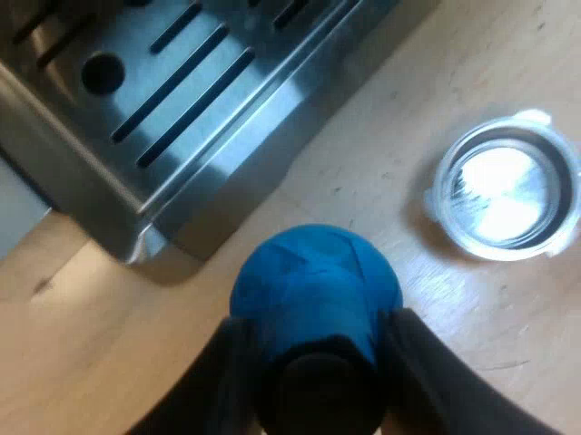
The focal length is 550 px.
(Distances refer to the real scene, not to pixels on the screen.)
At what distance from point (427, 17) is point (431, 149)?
0.222 ft

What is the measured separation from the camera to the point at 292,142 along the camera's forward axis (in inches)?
9.73

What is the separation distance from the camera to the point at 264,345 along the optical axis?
10.5cm

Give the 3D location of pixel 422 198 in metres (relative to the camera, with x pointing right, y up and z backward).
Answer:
(0.061, 0.017, -0.272)

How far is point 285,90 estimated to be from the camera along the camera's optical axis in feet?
0.742

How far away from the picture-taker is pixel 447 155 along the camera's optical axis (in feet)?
0.823

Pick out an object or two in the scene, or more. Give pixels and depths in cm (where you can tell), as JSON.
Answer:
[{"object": "blue tamper", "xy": [313, 281], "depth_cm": 13.2}, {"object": "measuring glass", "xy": [506, 188]}]

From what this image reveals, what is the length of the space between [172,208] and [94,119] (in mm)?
49

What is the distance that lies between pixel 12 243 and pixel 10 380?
8.3 centimetres

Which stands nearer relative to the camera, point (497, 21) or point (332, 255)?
point (332, 255)

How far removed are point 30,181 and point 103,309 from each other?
2.94 inches

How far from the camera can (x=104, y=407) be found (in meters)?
0.266

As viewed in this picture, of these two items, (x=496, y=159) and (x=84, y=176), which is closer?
(x=84, y=176)

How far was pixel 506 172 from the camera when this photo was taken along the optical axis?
257 mm

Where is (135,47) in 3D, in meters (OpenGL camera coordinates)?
(-0.067, 0.076, -0.230)

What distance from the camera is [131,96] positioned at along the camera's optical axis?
22.6 centimetres

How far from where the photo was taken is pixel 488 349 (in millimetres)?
260

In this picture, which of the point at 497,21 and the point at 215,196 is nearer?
the point at 215,196
